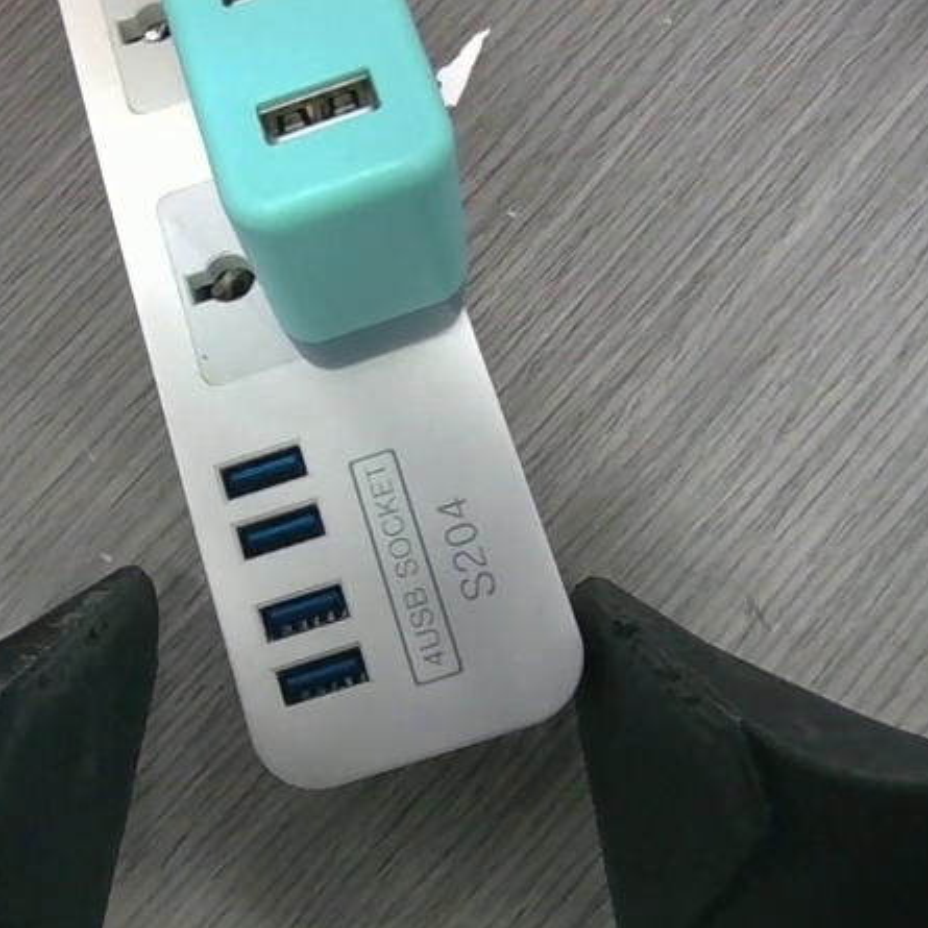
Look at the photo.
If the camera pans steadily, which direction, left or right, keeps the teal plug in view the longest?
Left.
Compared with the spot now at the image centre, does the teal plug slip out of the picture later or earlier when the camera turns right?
Earlier.
